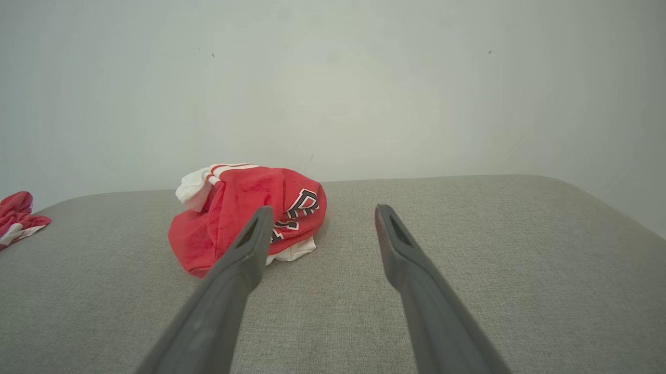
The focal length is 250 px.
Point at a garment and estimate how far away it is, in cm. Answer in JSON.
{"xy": [222, 191], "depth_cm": 22.2}
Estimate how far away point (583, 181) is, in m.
0.586
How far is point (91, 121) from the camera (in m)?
0.650
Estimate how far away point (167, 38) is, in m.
0.548
